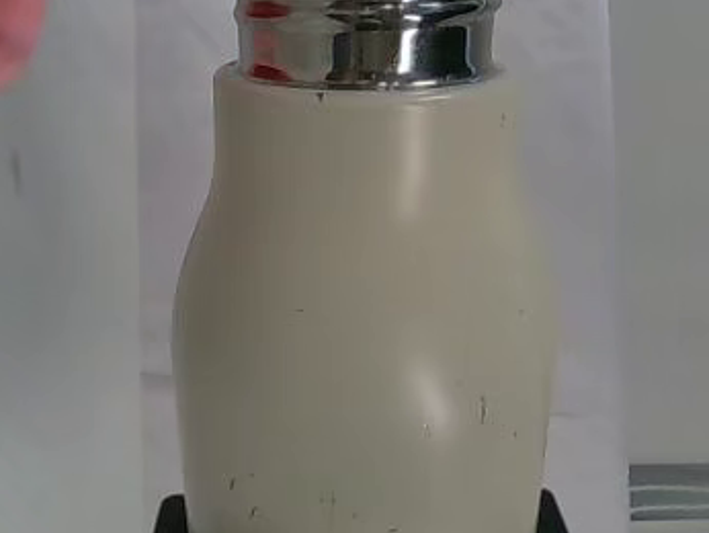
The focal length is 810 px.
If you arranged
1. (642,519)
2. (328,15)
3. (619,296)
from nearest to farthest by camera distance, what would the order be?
(328,15) → (619,296) → (642,519)

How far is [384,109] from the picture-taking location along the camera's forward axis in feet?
0.362

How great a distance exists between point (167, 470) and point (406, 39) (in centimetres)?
46.6

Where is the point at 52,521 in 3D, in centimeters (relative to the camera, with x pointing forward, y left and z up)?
(34.3, 13.0, -11.0)

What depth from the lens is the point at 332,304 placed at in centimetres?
11.6

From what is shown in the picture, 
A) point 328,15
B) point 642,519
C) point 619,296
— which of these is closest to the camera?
point 328,15

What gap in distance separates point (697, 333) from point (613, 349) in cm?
29.5

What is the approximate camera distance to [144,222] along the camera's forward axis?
540mm

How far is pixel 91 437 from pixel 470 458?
30.8 cm

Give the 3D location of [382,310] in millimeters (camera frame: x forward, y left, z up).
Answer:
(116, -4, -6)

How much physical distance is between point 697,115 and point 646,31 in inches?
3.69

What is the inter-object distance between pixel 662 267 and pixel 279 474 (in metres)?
0.728

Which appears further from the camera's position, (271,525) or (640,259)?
(640,259)

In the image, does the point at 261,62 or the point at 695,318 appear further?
the point at 695,318

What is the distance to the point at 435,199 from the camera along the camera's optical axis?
115 millimetres

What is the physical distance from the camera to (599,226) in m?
0.539

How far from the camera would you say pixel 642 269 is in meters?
0.785

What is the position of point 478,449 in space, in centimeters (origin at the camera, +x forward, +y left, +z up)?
(12.6, -1.9, -2.8)

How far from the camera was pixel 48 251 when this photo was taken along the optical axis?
346mm

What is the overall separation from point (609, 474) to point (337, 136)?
18.88 inches

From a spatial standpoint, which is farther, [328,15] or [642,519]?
[642,519]

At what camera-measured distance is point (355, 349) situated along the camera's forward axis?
4.62 inches

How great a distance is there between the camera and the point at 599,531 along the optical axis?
1.746 feet
